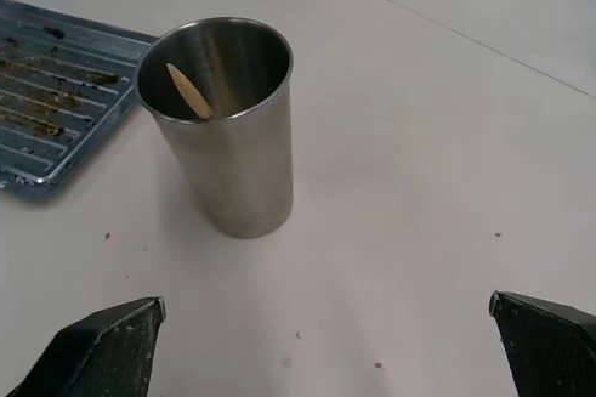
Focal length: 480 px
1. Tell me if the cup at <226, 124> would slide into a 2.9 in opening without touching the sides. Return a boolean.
True
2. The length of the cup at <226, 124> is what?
4 in.
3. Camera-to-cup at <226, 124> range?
8 in.
